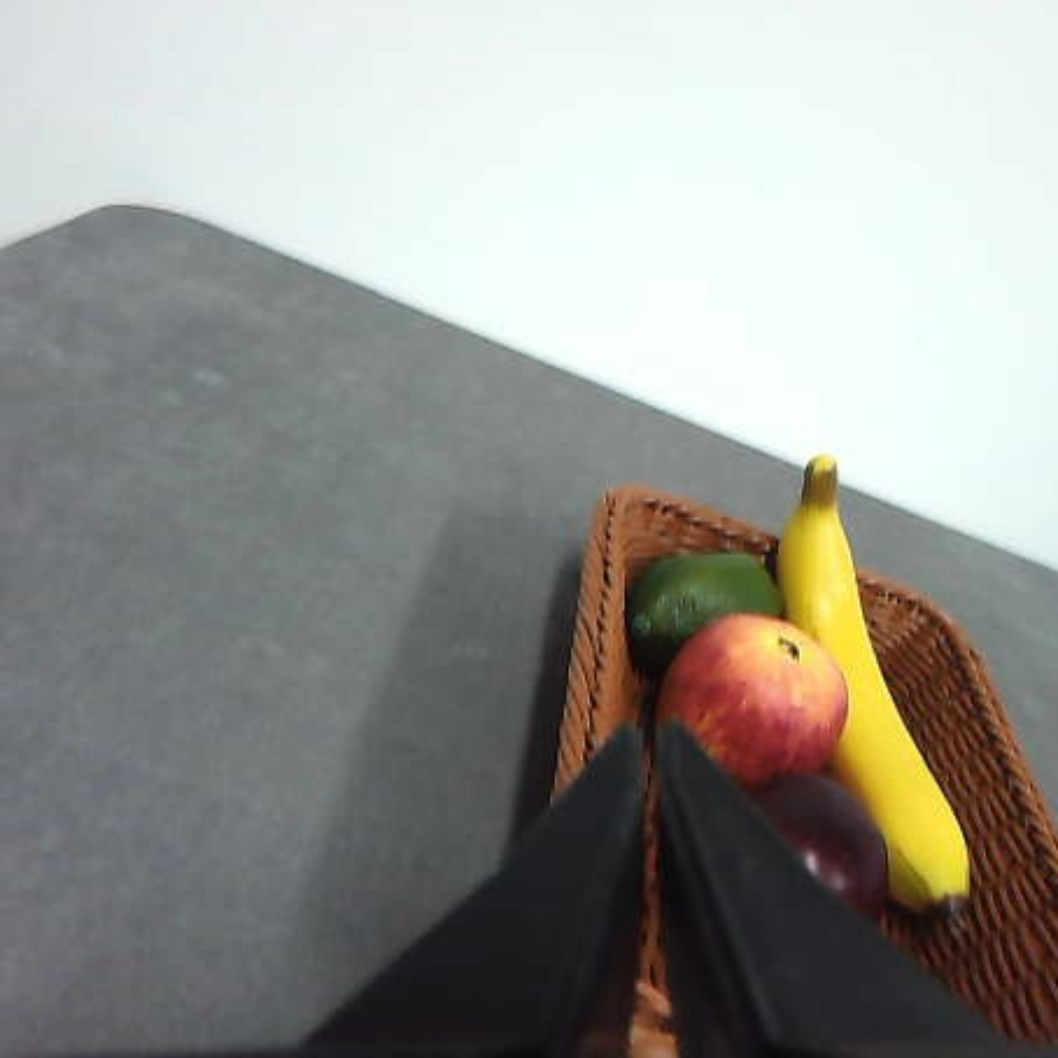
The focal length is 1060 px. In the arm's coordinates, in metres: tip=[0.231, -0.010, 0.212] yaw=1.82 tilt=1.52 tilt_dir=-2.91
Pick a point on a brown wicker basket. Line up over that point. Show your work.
Brown wicker basket: pixel (1024, 954)
Spot straight below the gripper: below the picture
Offset right in the picture ≈ 0.197 m
Offset up in the picture ≈ 0.172 m
Picture right, in the arm's axes = (cos(yaw), sin(yaw)) = (cos(1.82), sin(1.82)) = (-0.247, 0.969)
Picture up, in the arm's axes = (-sin(yaw), cos(yaw)) = (-0.969, -0.247)
Move = offset right × picture right + offset up × picture up = 0.197 × (-0.247, 0.969) + 0.172 × (-0.969, -0.247) = (-0.215, 0.148) m
Target = tip + move = (0.231, -0.010) + (-0.215, 0.148) = (0.016, 0.138) m
Length of the move = √((-0.215)² + 0.148²) = 0.261 m
Lined up to begin with (within 0.02 m)? 0.261 ≥ 0.02, so no
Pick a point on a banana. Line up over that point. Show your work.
Banana: pixel (879, 765)
Spot straight below the gripper: below the picture
Offset right in the picture ≈ 0.152 m
Offset up in the picture ≈ 0.238 m
Picture right, in the arm's axes = (cos(yaw), sin(yaw)) = (cos(1.82), sin(1.82)) = (-0.247, 0.969)
Picture up, in the arm's axes = (-sin(yaw), cos(yaw)) = (-0.969, -0.247)
Move = offset right × picture right + offset up × picture up = 0.152 × (-0.247, 0.969) + 0.238 × (-0.969, -0.247) = (-0.268, 0.089) m
Target = tip + move = (0.231, -0.010) + (-0.268, 0.089) = (-0.037, 0.079) m
Length of the move = √((-0.268)² + 0.089²) = 0.282 m
Lined up to begin with (within 0.02 m)? 0.282 ≥ 0.02, so no
